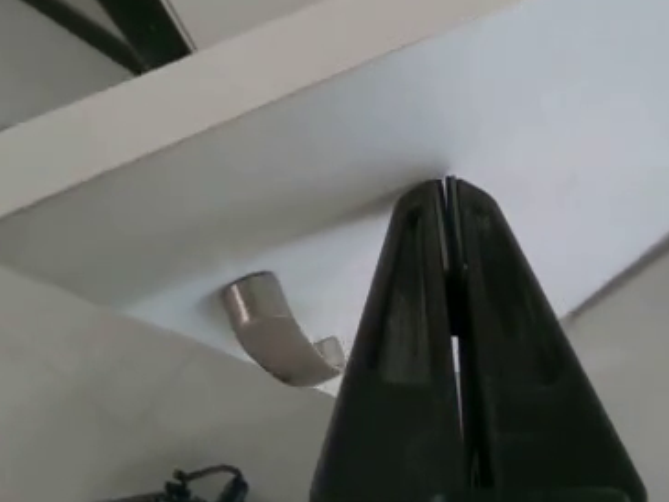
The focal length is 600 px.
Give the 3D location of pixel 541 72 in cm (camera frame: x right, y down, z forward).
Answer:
(5.2, -4.5, 14.4)

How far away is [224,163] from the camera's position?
132 mm

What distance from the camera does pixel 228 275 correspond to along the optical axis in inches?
7.03

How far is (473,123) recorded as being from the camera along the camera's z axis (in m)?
0.153

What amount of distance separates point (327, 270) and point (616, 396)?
0.900 m

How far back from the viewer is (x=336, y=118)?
0.130 metres

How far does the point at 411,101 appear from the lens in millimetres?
136

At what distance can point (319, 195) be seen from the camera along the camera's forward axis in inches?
6.23

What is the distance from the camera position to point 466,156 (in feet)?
0.547

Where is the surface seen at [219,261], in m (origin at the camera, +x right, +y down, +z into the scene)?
(-0.031, 0.003, 0.170)

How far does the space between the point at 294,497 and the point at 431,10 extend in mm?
930

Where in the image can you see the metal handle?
(277,328)

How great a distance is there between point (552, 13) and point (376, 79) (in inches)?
1.66

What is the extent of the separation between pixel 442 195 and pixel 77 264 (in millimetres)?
91

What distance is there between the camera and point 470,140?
160 millimetres
